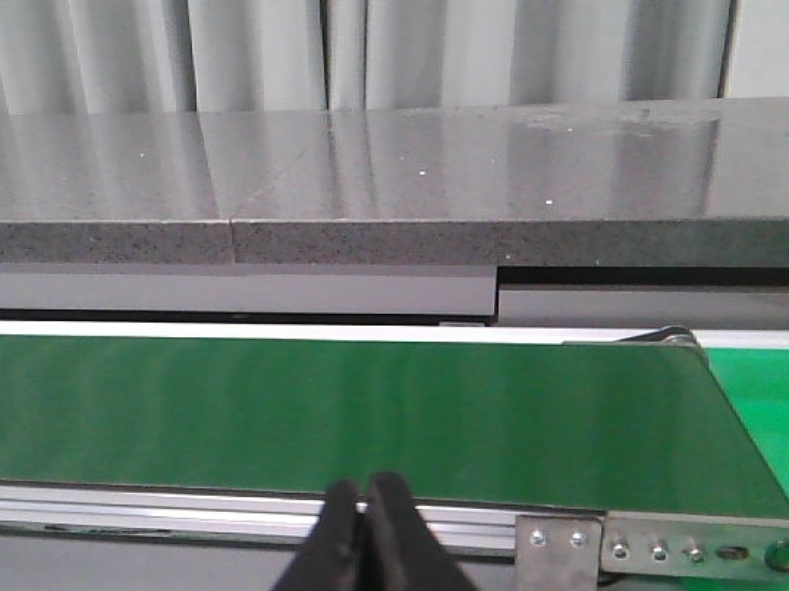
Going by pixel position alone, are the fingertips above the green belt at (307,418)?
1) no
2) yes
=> 1) no
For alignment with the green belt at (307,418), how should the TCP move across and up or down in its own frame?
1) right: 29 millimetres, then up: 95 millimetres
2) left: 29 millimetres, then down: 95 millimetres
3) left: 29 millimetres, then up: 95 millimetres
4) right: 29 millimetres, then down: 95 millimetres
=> 2) left: 29 millimetres, then down: 95 millimetres
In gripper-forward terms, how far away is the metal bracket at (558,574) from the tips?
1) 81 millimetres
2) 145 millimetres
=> 2) 145 millimetres
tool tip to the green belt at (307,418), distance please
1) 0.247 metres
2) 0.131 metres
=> 1) 0.247 metres
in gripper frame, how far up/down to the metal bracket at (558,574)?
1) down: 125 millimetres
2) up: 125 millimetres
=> 1) down: 125 millimetres
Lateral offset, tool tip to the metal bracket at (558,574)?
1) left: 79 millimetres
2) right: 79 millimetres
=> 2) right: 79 millimetres
